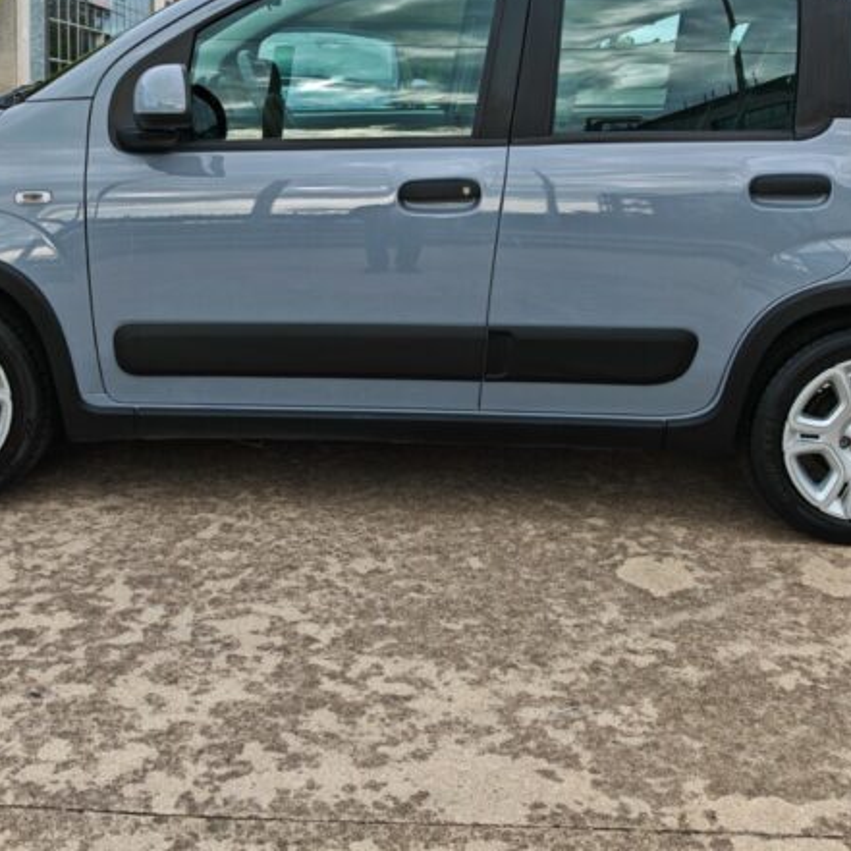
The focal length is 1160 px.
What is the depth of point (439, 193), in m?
2.705
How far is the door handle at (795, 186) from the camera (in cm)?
273.4
